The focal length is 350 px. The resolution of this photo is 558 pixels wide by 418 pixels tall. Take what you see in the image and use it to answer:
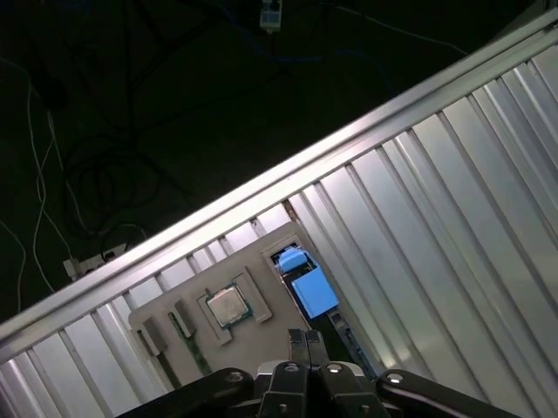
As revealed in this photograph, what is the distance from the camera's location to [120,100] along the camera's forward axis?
121.5cm

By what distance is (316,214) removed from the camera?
379mm

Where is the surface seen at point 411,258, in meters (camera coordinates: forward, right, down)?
(0.377, 0.145, 0.049)

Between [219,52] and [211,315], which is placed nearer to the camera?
[211,315]

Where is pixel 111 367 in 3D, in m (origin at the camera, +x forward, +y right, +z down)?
(0.367, -0.180, 0.165)

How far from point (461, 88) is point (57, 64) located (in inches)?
53.28

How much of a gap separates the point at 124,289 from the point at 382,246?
0.285 meters

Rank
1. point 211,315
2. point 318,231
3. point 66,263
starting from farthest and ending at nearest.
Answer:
point 66,263 → point 318,231 → point 211,315

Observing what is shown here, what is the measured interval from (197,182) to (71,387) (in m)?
0.895

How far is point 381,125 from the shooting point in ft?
1.258

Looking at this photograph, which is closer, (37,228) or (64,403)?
(64,403)

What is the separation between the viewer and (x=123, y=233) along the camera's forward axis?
1.202 meters

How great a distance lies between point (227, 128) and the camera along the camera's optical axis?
121.6cm

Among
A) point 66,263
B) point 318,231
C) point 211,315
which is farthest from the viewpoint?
point 66,263

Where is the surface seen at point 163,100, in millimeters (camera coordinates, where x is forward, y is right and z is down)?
(1216, -409, -401)

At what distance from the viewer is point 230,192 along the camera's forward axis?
37.8 centimetres

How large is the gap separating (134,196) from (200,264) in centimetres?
94.2

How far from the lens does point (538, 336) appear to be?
1.235 ft

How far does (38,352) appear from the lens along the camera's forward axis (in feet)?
1.200

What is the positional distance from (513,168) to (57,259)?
1341 mm

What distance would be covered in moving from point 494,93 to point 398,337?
0.968 ft

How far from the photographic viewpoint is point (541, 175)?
384 mm

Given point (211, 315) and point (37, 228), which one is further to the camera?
point (37, 228)
